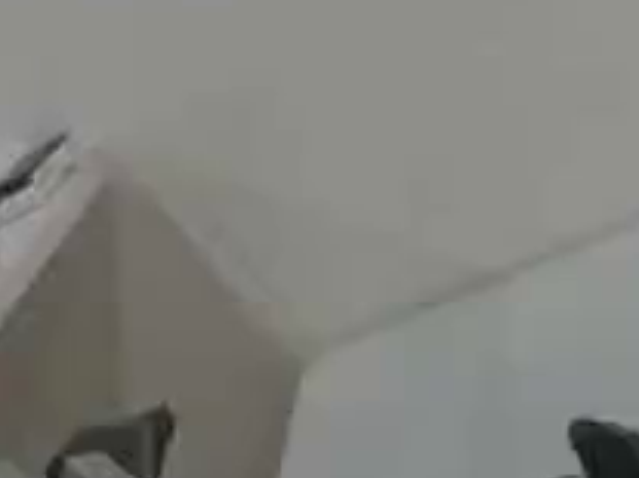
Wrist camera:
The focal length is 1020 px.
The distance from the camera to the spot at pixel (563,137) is 67cm.
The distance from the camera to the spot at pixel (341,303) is 74cm.
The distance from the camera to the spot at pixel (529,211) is 69cm.
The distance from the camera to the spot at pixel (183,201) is 72cm.
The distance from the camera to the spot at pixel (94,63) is 68cm.
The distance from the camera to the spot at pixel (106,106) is 70cm.
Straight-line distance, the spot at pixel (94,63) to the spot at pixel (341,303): 24cm.
